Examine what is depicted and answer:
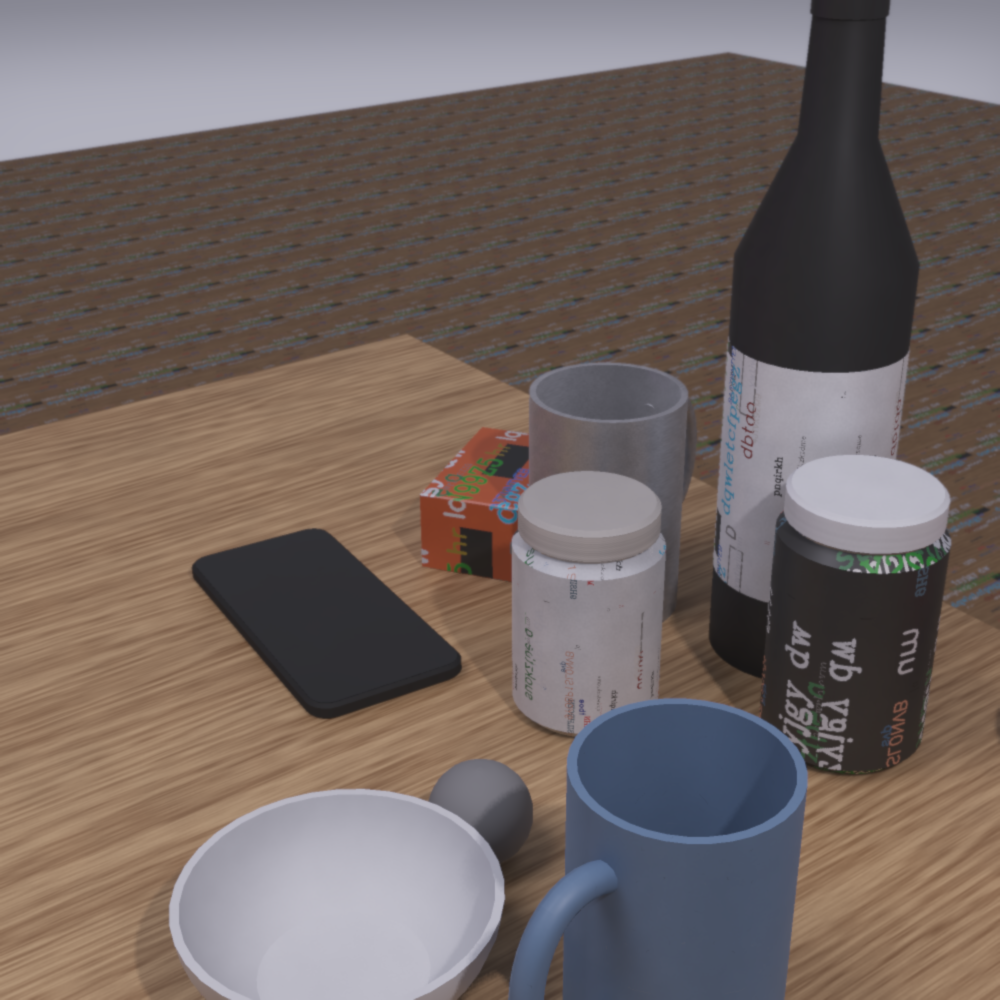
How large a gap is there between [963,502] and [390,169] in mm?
2668

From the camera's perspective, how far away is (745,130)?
5210 mm

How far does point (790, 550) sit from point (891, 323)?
0.339ft

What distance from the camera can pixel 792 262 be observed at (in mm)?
586

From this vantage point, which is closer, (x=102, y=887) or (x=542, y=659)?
(x=102, y=887)

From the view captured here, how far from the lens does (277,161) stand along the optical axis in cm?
484.0

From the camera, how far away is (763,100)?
18.610 feet

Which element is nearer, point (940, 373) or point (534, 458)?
point (534, 458)

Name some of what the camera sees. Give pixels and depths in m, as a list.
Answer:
- bowl [338,902]: 0.529 m
- phone [325,622]: 0.699 m

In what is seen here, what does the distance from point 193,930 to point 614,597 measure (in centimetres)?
20.8

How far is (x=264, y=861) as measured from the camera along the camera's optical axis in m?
0.525

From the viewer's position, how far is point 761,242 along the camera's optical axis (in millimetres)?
598

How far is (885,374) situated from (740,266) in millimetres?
74

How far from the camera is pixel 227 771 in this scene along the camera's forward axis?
60.9 centimetres

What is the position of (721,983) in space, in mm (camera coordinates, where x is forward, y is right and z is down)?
(429, 64, 141)

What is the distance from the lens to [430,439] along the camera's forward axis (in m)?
0.908

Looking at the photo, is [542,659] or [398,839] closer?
[398,839]

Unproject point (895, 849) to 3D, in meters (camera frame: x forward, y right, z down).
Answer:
(0.563, 0.151, 0.133)
